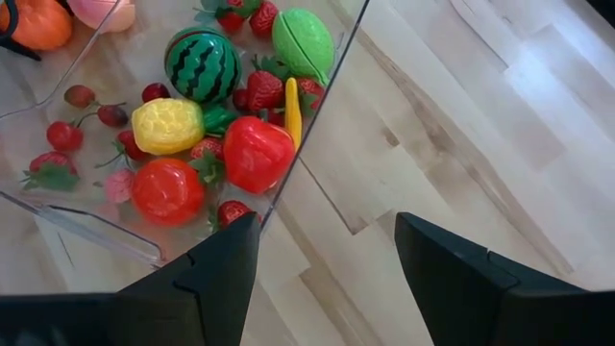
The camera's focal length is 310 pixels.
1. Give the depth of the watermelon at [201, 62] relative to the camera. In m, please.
Roughly 0.245 metres from the viewpoint.
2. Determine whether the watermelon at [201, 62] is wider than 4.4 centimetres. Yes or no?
yes
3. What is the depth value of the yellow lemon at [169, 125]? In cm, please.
It's roughly 24.3 centimetres from the lens.
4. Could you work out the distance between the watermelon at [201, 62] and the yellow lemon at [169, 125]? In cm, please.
Just about 5.5 centimetres.
